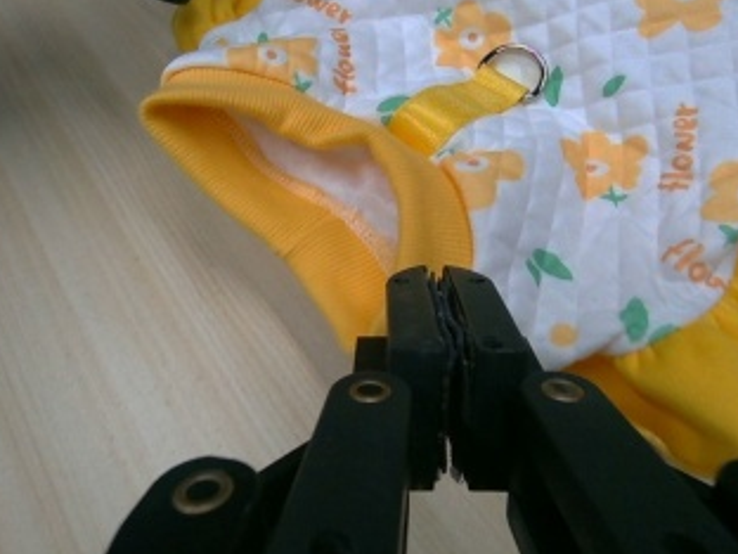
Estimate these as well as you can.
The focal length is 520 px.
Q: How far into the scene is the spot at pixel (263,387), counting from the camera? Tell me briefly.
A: Somewhere near 6.3 inches.
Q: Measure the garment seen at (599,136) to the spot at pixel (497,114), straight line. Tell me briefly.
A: About 1.3 inches apart.
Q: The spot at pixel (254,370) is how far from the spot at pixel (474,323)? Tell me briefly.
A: Estimated: 4.0 inches.
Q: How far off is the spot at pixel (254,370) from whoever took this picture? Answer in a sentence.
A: It's 6.4 inches away.
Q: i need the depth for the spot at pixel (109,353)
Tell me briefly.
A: Roughly 6.8 inches.
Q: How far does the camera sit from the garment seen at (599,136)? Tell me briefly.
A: 6.4 inches.
